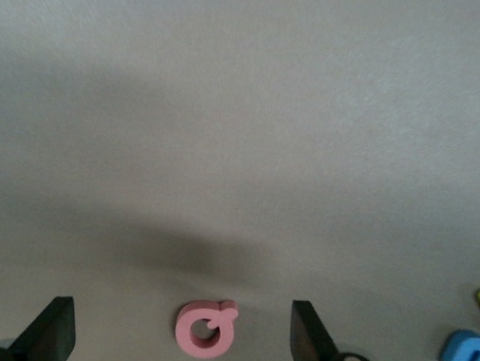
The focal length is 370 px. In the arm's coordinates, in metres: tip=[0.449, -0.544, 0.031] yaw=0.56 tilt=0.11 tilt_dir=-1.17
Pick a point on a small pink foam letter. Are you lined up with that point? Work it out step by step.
Small pink foam letter: at (219, 314)
Spot straight below the gripper: (189, 275)
Offset right in the image ≈ 0.017 m
Offset up in the image ≈ -0.020 m
Image right, in the arm's axes = (cos(yaw), sin(yaw)) = (cos(0.56), sin(0.56)) = (0.847, 0.531)
Image up, in the arm's axes = (-sin(yaw), cos(yaw)) = (-0.531, 0.847)
Move = offset right · image right + offset up · image up = 0.017 · (0.847, 0.531) + (-0.020) · (-0.531, 0.847) = (0.025, -0.008) m
New position = tip + move = (0.449, -0.544) + (0.025, -0.008) = (0.474, -0.552) m
Distance to move = √(0.025² + (-0.008)²) = 0.026 m
Lined up (within 0.02 m)? 0.026 ≥ 0.02, so no
